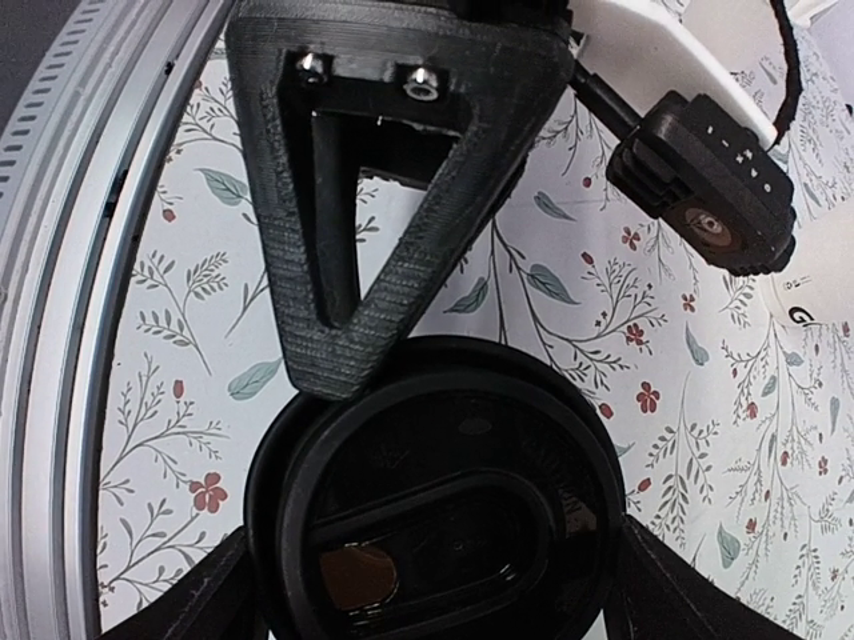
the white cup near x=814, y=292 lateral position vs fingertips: 24 cm right
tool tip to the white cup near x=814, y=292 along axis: 14 cm
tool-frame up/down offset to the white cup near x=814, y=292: 1 cm up
